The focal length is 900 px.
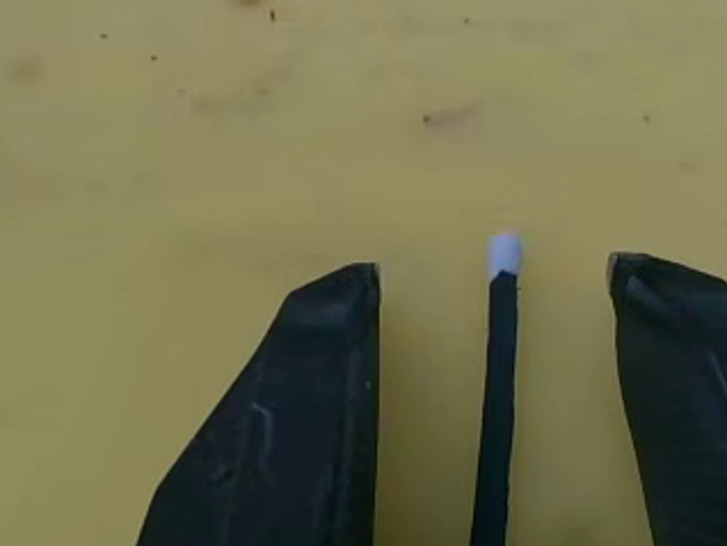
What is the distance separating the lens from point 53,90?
0.132m

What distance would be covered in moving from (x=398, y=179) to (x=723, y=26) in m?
0.064

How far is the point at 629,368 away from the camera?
0.096 meters

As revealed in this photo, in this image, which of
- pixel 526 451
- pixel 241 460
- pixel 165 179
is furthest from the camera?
pixel 165 179

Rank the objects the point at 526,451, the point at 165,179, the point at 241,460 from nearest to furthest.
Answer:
the point at 241,460 < the point at 526,451 < the point at 165,179

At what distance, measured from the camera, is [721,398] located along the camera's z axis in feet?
0.227

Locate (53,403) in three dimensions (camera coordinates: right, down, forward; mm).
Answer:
(-34, 14, 102)

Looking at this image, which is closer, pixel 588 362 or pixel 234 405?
pixel 234 405

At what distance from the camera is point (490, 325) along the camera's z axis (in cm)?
10.7

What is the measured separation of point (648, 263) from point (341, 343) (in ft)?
0.126

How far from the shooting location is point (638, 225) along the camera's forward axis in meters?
0.116

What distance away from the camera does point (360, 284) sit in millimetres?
94

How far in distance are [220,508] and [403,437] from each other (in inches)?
1.39

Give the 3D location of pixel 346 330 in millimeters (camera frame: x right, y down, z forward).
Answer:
(-1, 5, 84)

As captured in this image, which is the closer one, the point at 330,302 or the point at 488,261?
the point at 330,302

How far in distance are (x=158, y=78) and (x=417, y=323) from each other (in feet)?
0.187

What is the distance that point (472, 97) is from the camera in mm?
131

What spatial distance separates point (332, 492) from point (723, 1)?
118 millimetres

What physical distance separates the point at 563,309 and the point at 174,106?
0.207 feet

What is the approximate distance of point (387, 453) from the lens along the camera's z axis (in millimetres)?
98

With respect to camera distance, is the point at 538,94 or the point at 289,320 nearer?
the point at 289,320

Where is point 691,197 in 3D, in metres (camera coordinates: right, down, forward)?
(0.045, -0.010, 0.118)

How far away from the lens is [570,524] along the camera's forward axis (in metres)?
0.093
